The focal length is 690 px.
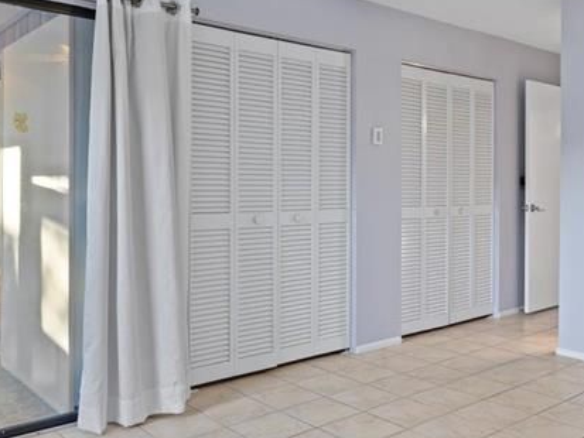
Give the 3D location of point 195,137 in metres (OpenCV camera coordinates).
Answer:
(-0.53, -0.47, 3.94)

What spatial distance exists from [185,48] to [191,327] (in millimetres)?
1540

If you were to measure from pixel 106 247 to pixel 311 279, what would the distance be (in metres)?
1.51

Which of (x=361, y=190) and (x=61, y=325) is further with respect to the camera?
(x=361, y=190)

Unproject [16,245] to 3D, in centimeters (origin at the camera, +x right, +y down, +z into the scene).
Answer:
(-146, 13, 386)

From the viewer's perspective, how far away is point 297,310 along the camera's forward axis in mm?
4460

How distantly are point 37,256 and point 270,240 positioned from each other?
4.31 ft

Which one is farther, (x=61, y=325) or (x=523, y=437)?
(x=61, y=325)

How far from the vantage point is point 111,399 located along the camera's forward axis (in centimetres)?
353

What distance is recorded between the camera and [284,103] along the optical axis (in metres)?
4.32

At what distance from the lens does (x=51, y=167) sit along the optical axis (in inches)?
148

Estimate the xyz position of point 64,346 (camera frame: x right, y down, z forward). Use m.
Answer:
(-1.18, 0.67, 3.76)

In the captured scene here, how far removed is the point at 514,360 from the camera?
4.47 m

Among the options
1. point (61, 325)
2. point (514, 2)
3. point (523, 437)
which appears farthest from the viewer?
point (514, 2)

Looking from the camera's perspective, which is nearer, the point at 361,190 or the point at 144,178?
the point at 144,178

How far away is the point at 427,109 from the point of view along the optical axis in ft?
17.0

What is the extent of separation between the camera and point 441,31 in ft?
17.0

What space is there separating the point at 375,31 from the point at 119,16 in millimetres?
1972

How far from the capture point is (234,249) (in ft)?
13.6

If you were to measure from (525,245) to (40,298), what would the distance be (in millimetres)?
4029

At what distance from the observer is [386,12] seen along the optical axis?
4.77m

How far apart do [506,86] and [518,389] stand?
2.91 meters

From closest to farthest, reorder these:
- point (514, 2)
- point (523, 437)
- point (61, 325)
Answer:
point (523, 437) → point (61, 325) → point (514, 2)
